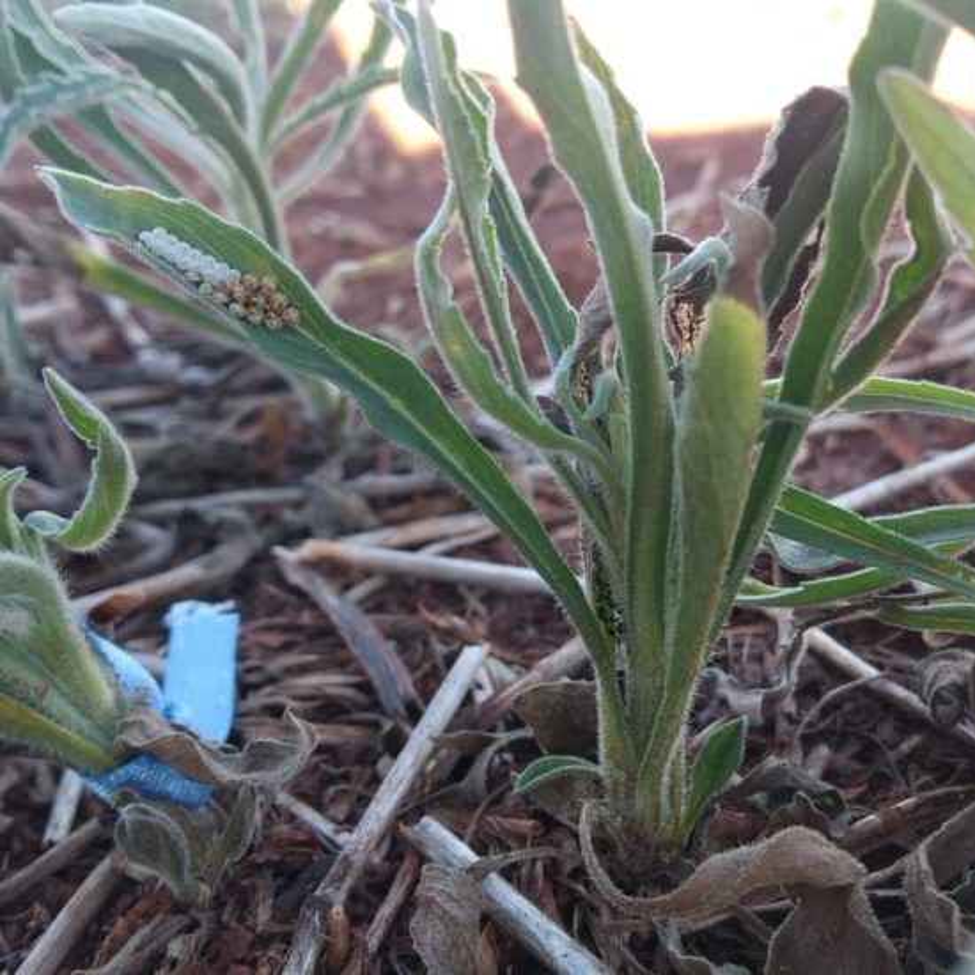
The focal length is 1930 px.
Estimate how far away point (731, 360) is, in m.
0.213
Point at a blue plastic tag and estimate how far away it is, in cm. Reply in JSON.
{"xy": [178, 697], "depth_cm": 30.9}
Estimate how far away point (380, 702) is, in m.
0.330
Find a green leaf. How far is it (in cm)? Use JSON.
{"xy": [341, 362], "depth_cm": 25.9}
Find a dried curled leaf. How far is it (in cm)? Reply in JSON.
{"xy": [965, 853], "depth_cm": 26.2}
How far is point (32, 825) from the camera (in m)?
0.310
